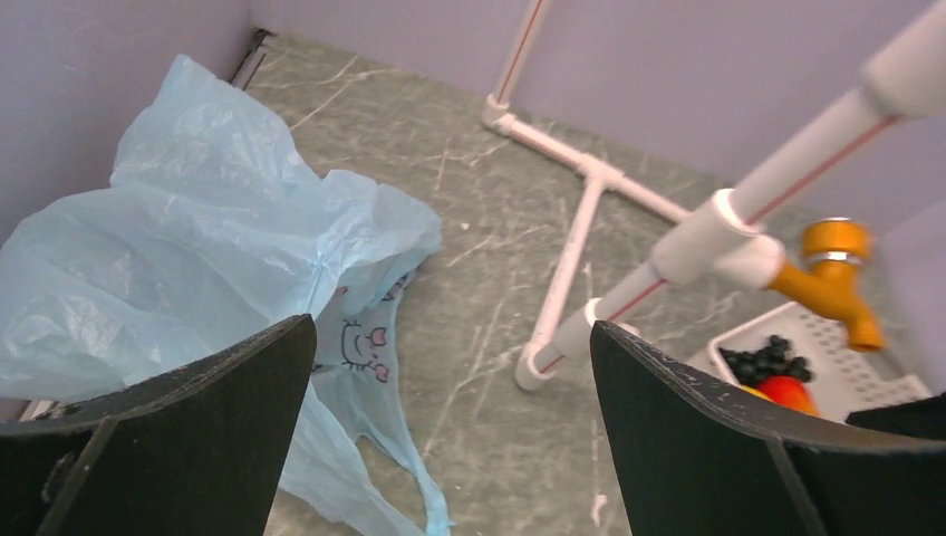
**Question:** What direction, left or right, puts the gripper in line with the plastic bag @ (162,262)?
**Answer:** Easy: left.

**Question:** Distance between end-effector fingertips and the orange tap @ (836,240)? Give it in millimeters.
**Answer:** The fingertips are 302 mm from the orange tap @ (836,240).

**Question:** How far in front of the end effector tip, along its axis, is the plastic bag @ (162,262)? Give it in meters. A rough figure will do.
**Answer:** Looks like 0.13 m.

